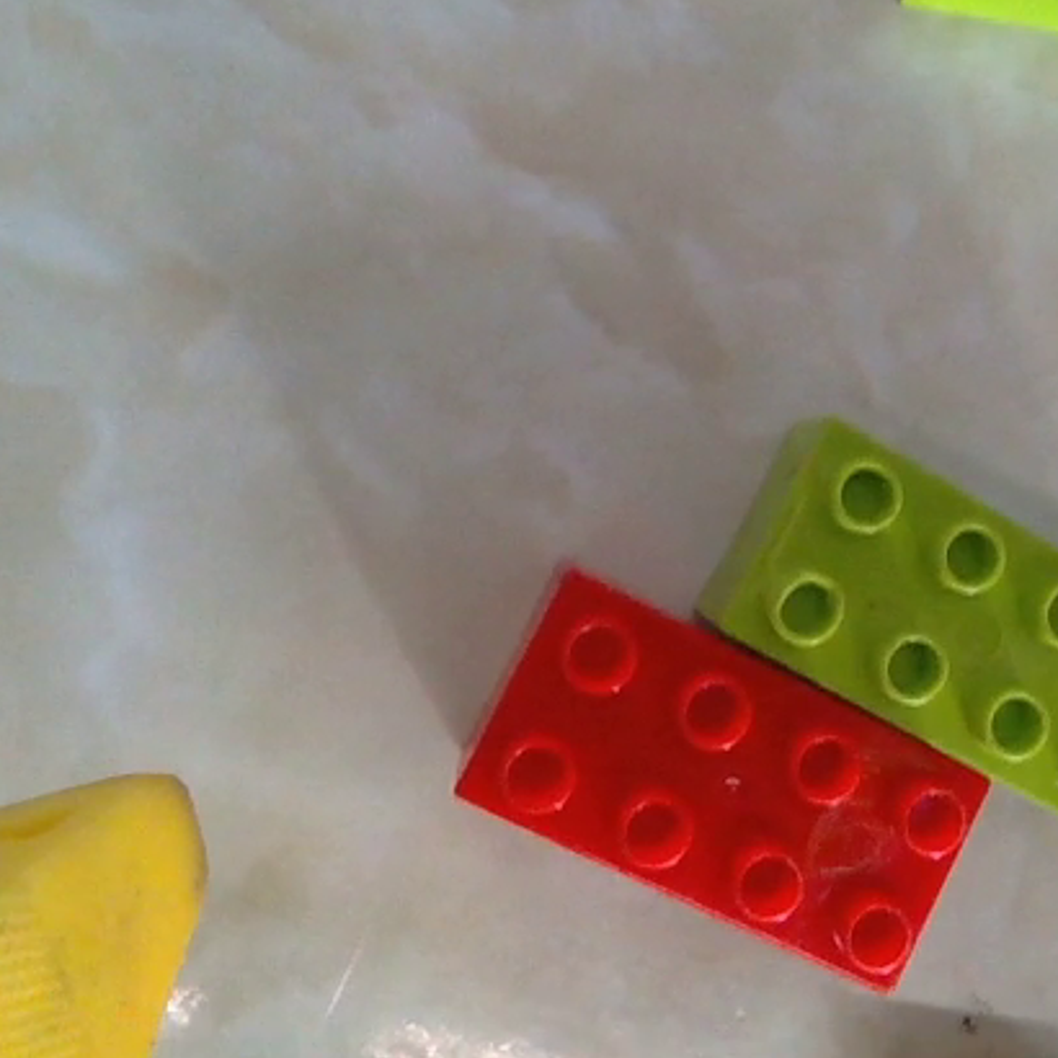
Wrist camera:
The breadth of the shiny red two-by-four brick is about 3.0 centimetres.
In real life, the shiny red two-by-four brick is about 6.1 centimetres long.
